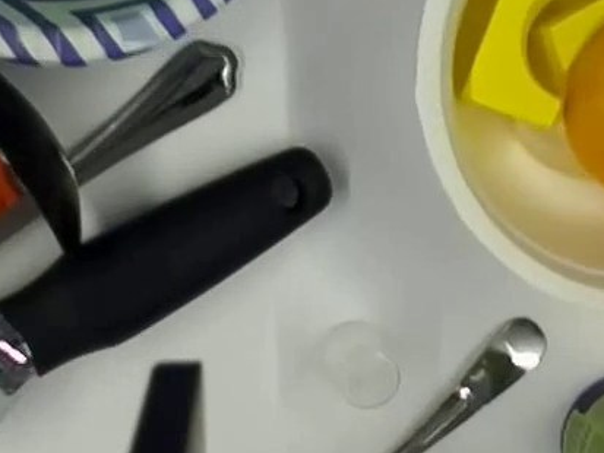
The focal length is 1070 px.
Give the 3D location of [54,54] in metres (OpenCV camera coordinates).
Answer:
(-0.075, -0.052, 0.329)

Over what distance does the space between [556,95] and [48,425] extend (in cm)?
21.1

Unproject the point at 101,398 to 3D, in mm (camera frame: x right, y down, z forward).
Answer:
(-72, 62, 381)

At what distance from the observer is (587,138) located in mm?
359

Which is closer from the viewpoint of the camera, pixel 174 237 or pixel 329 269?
pixel 174 237

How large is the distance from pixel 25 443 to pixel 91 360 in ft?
0.127

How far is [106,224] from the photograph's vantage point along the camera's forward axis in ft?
1.226

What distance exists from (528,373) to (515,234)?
0.269ft

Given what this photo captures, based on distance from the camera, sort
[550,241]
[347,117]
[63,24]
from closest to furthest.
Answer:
[63,24]
[550,241]
[347,117]

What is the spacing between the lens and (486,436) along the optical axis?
0.401 metres

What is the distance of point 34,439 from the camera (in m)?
0.380

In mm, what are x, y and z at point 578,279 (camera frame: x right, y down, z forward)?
(87, 17, 337)

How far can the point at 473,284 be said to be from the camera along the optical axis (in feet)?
1.287

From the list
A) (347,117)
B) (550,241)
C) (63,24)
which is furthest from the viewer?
(347,117)

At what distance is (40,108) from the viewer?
365 millimetres

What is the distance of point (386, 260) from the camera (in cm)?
38.7

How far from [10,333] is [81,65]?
0.294 feet

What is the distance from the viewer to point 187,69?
367 millimetres

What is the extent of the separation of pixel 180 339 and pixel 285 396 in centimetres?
4.4

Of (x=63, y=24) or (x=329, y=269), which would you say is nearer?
(x=63, y=24)

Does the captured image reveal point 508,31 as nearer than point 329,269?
Yes

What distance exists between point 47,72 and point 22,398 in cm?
11.4

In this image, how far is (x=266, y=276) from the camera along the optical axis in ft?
1.255
